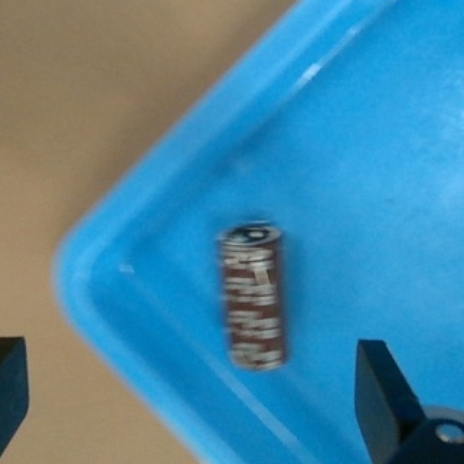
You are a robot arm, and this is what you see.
[request] From the image, estimate how long the brown electrolytic capacitor really is. Give it in m. No need to be exact. Digits only.
[reply] 0.07
[request] What gripper opening do I need for the brown electrolytic capacitor? Give it in m. No need to be exact. Digits only.
[reply] 0.03
[request] the depth at the brown electrolytic capacitor? Give it in m. No need to be exact. Digits only.
[reply] 0.24
